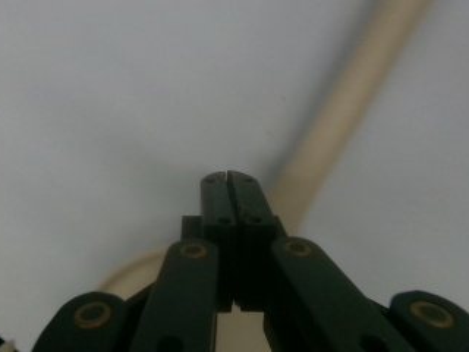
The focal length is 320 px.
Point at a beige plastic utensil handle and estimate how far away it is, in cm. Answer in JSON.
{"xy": [304, 172], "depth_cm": 12.1}
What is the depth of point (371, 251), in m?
0.12
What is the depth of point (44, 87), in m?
0.13
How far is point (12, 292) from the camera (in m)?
0.14
